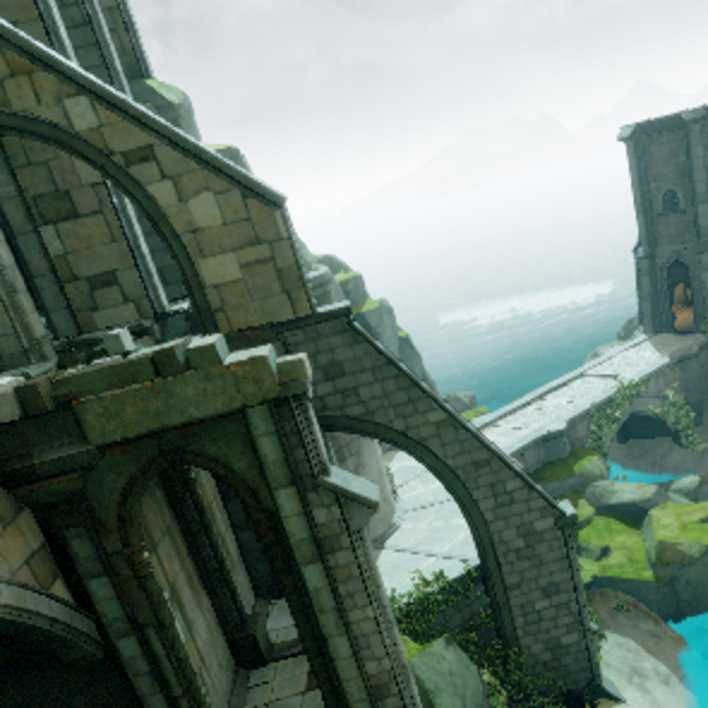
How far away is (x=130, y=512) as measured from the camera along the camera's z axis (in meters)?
13.1

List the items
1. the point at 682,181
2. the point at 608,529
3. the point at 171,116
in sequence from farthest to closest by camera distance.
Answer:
the point at 682,181, the point at 171,116, the point at 608,529

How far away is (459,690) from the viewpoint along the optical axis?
16.7 meters

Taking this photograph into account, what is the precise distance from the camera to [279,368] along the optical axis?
41.8ft

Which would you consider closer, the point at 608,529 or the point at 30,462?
the point at 30,462

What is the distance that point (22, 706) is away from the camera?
46.4 feet

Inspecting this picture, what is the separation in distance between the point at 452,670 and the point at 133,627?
7463 mm

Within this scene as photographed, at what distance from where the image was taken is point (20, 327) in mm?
16504

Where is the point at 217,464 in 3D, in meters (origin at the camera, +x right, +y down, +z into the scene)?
(-2.15, 1.87, 12.96)

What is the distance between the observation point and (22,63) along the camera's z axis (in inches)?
617

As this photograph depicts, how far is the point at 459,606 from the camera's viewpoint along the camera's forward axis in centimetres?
1911

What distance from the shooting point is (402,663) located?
13.8m

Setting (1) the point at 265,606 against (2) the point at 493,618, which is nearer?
(2) the point at 493,618

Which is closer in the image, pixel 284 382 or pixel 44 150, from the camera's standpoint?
pixel 284 382

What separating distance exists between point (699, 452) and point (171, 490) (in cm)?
2508

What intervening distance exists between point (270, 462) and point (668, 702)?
44.8ft

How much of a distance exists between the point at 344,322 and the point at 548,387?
19.0m

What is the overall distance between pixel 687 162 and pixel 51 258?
88.2 feet

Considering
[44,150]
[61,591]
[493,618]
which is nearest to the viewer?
[61,591]

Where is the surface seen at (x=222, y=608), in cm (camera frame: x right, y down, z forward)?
(-295, 587, 1763)

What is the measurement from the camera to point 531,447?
27.5 m

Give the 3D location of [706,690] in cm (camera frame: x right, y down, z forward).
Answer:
(991, 942, 1923)

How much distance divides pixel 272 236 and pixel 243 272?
0.92 metres
